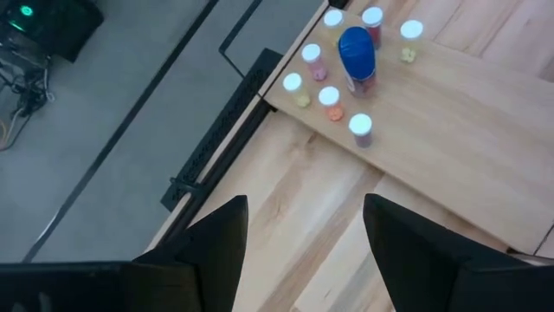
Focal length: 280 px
Q: Is the pink bottle at (312,50) further left than the gripper is? Format: JSON
A: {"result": false}
Q: In the hand cam, gripper up or down to aim squarely at the yellowish bottle at (293,83)? Format: JSON
A: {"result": "up"}
Q: Please estimate how far the pink bottle at (312,50) lies ahead of the gripper tips along its pointing axis. I need it in cm. Format: JSON
A: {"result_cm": 31.9}
Q: How far above or below the gripper's pointing line is the pink bottle at (312,50) in the wrist camera image? I need it in cm. Format: JSON Count up as positive.
A: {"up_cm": 6.4}
Q: how far forward along the gripper's axis is the yellowish bottle at (293,83) relative to the finger tips
I need it in cm. Format: JSON
A: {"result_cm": 29.9}
